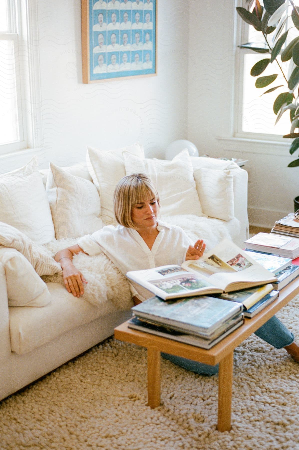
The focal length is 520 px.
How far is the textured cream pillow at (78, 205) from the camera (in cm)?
260.4
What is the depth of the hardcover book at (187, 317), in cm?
156.1
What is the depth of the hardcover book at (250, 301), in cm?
171.0
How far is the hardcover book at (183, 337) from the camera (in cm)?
155.0
